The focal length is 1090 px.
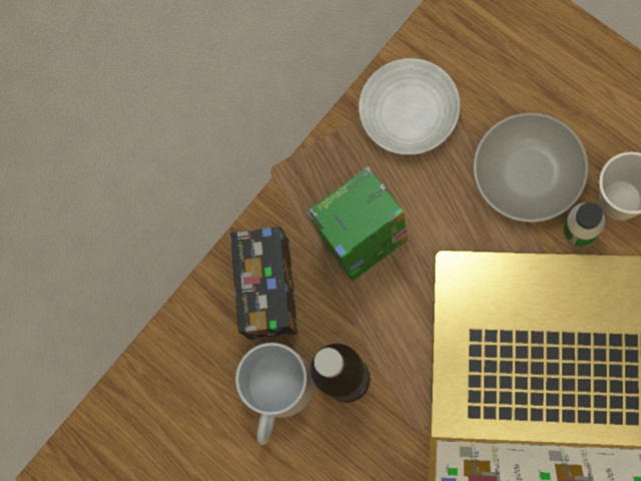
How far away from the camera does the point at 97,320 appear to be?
2112mm

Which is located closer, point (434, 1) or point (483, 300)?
point (483, 300)

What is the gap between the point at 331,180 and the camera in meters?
1.44

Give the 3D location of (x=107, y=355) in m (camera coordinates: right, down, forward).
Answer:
(-0.410, 0.221, 2.095)

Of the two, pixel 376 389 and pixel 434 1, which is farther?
pixel 434 1

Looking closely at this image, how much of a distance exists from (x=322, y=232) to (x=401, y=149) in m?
0.22

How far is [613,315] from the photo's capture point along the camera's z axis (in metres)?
1.35

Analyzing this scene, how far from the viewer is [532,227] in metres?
1.39

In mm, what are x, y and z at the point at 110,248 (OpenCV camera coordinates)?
(-413, 15, 2138)

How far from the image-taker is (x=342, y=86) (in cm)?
215.4

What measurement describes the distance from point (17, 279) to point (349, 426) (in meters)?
1.02

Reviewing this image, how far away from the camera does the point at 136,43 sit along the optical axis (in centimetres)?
222.1

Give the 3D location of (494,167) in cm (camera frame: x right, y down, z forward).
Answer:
(22.5, -9.4, 140.8)

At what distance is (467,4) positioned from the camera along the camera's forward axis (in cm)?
146.5

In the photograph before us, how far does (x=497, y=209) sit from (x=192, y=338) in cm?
42.5

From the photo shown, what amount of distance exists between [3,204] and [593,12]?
122.9 cm

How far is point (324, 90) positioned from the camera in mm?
2156

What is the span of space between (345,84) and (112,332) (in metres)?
0.66

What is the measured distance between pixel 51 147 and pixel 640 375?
1.32 meters

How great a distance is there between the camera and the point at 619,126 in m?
1.41
